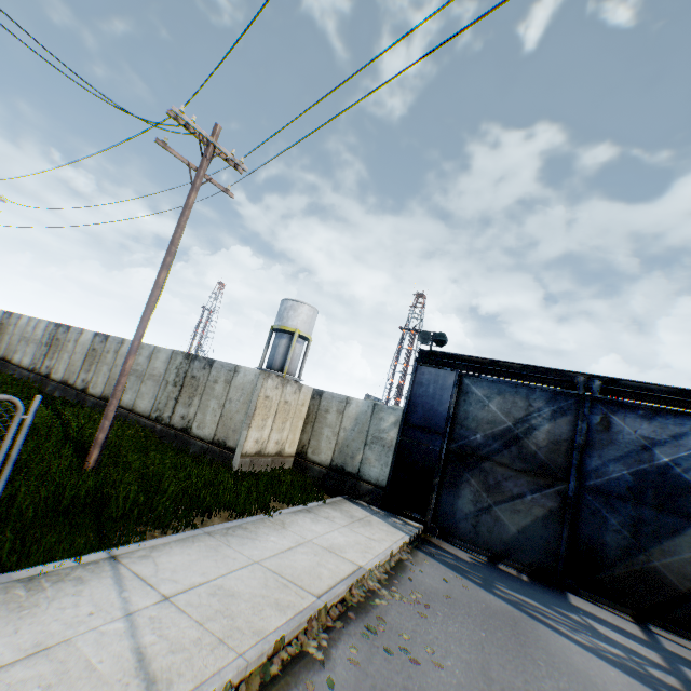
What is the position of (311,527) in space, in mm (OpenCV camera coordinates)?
(-859, 4595, 8727)

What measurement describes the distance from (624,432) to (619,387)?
4.71 ft

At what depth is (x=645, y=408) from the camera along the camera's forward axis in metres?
10.2

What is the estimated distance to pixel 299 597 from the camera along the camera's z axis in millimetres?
5500

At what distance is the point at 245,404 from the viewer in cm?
1214

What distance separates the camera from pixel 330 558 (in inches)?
284

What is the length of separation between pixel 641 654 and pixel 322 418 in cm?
1069

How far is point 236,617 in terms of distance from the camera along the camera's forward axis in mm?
4648

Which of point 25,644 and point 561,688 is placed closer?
point 25,644

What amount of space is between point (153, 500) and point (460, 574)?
7.54 m

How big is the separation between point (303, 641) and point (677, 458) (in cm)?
1087

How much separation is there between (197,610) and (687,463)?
40.3 feet

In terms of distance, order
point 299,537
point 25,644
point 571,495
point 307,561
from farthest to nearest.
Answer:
point 571,495, point 299,537, point 307,561, point 25,644

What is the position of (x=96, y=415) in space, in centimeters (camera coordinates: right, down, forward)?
(-1045, 292, 1451)

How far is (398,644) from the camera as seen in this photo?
17.5 ft

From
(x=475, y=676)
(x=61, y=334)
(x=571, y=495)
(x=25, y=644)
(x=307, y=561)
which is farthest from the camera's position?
(x=61, y=334)

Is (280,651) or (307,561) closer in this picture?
(280,651)

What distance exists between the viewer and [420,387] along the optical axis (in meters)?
13.0

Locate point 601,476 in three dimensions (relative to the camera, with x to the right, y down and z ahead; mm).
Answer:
(7532, 3853, 10148)

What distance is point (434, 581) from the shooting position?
26.2 ft

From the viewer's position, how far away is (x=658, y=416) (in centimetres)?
1001

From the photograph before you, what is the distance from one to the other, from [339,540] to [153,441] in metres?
7.86

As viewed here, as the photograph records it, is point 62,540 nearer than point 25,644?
No
